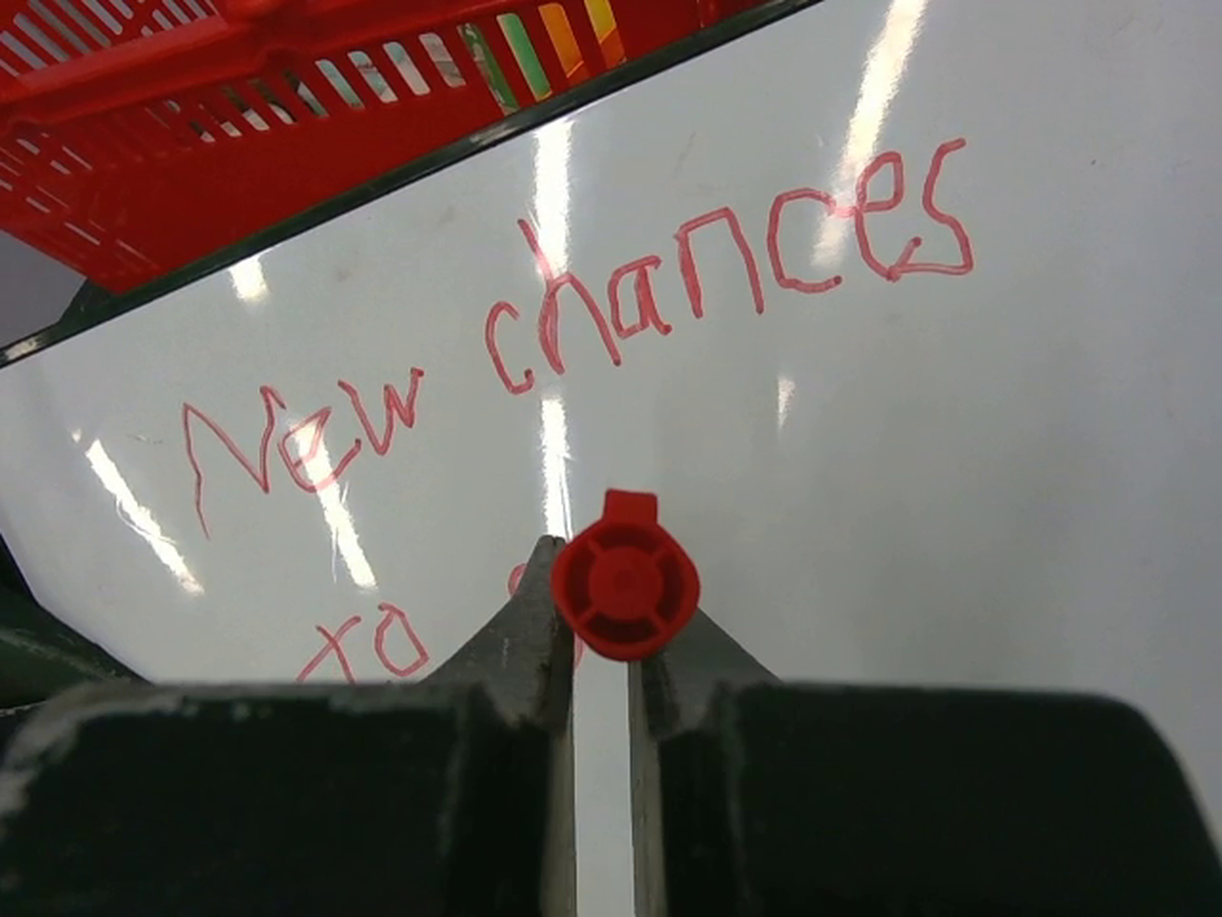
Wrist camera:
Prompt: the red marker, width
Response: 0.015 m

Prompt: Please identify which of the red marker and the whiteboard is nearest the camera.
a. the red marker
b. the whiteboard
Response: a.

